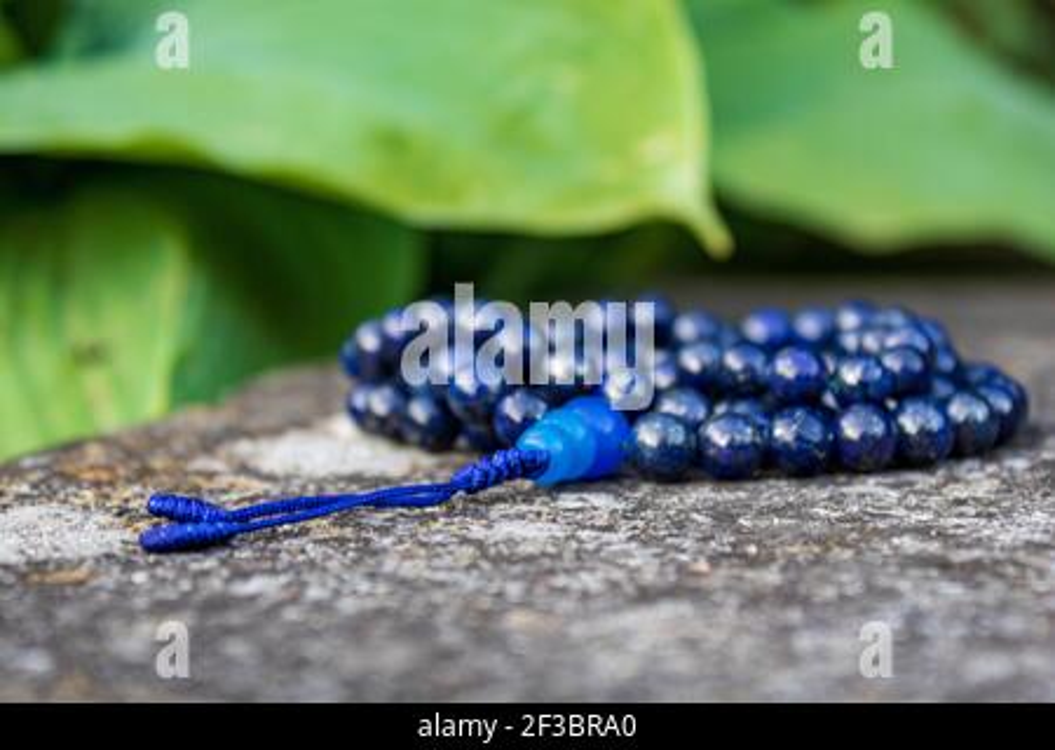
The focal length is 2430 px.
Input: What's the distance to the dark blue bead @ (662, 446) from the camera position?
[A] 0.569 m
[B] 0.298 m
[C] 1.085 m
Output: B
Input: camera to the glossy bead @ (732, 446) distance pls
[A] 0.148 m
[B] 0.298 m
[C] 0.602 m
[D] 1.216 m
Output: B
Input: For this image, determine the depth of the blue cord.
[A] 0.276 m
[B] 2.403 m
[C] 0.568 m
[D] 1.168 m
Output: A
Input: Does the camera see point (188, 516) at a greater distance than point (155, 247)?
[A] Yes
[B] No
Output: B
Input: Please report the distance between the lens and the blue mala beads.
[A] 0.174 m
[B] 0.524 m
[C] 0.302 m
Output: C
Input: Measure how far the dark blue bead @ (662, 446) and point (188, 516) are from each other.
[A] 0.060 m
[B] 0.086 m
[C] 0.122 m
[D] 0.043 m
Output: A
Input: Which lies at the greater depth: point (470, 498) or point (516, 94)?
[A] point (516, 94)
[B] point (470, 498)
Output: A
Input: How far apart, point to point, are the blue cord @ (303, 509) and point (155, 247)?
[A] 0.084 m
[B] 0.127 m
Output: B
